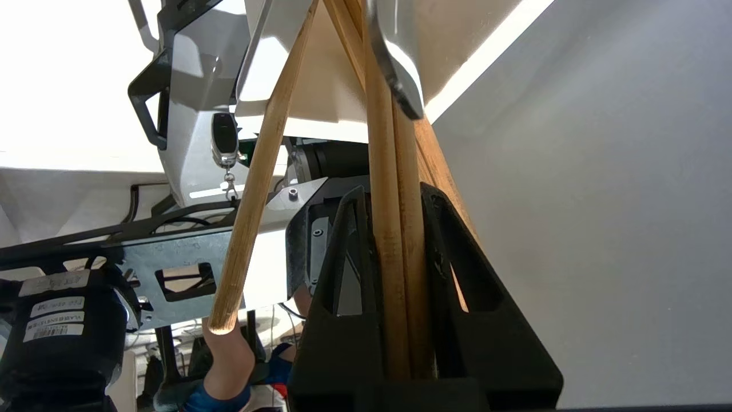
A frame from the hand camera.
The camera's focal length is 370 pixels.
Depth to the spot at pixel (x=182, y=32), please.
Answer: approximately 42.9 centimeters
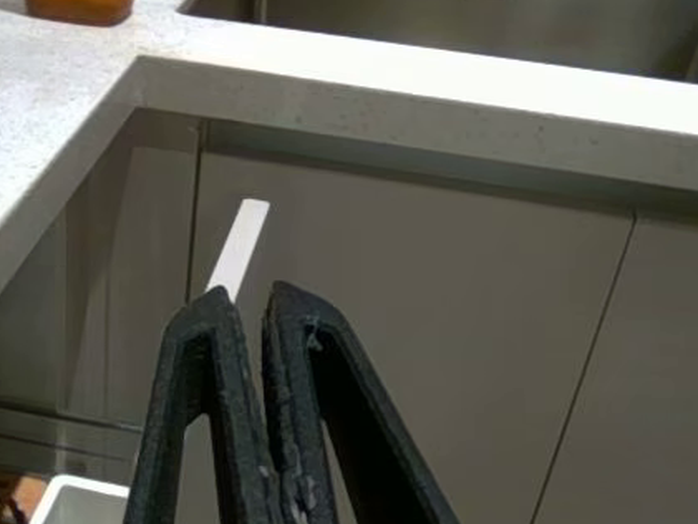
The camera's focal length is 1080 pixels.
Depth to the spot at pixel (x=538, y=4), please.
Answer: approximately 122.8 centimeters
